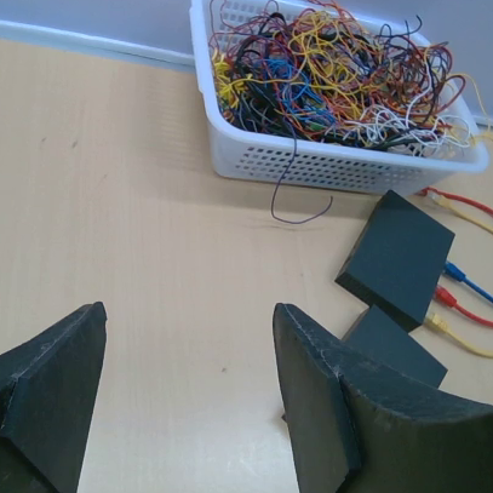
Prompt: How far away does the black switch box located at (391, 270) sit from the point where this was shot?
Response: 0.522 m

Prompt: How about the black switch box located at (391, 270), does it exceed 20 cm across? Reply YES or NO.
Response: NO

